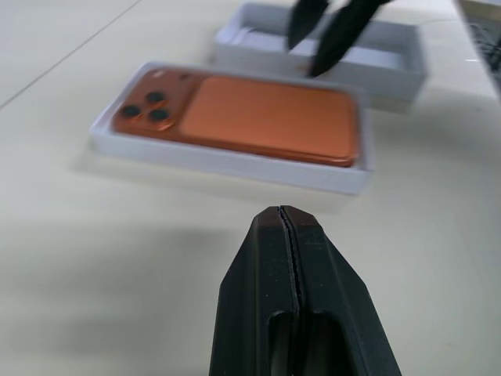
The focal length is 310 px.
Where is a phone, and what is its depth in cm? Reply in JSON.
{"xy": [216, 98], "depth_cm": 21.9}
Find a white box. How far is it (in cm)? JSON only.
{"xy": [308, 175], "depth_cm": 18.8}
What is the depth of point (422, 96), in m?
0.262
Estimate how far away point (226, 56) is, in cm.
27.0
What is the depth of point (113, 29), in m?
0.317
